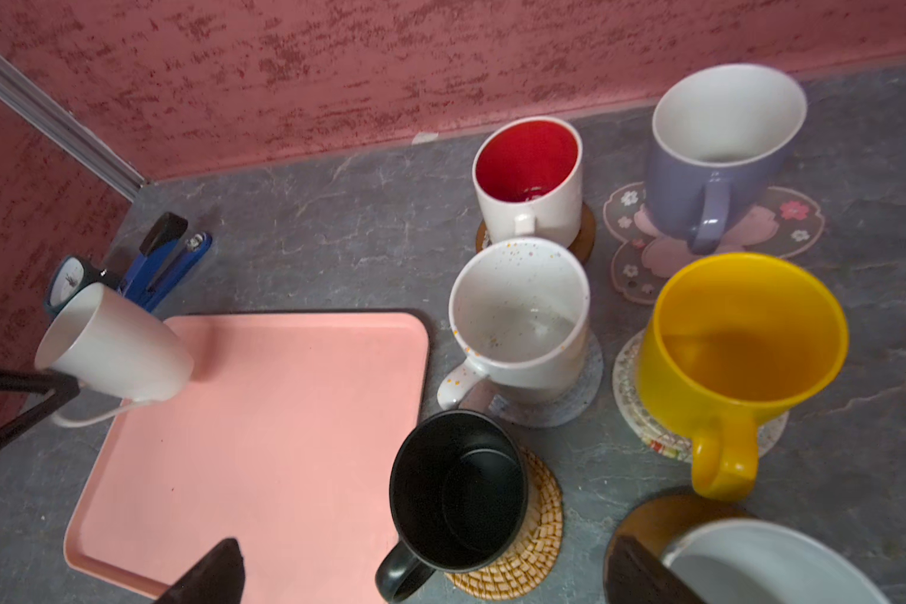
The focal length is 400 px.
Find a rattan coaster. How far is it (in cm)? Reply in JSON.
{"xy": [511, 577], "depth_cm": 28.0}
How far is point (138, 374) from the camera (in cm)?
36.4
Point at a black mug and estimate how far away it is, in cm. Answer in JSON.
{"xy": [463, 493], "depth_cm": 30.6}
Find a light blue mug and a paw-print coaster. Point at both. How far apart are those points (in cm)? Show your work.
Light blue mug: at (727, 122), depth ~ 30.3 cm
Paw-print coaster: at (782, 225), depth ~ 31.3 cm
Gap in the image plane ~ 8.7 cm
Depth gap = 31.3 - 30.3 = 1.0 cm
Total distance = sqrt(gap in the image plane**2 + depth gap**2) = sqrt(8.7**2 + 1.0**2) = 8.8 cm
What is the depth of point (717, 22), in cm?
36.0
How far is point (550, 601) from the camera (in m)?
0.271
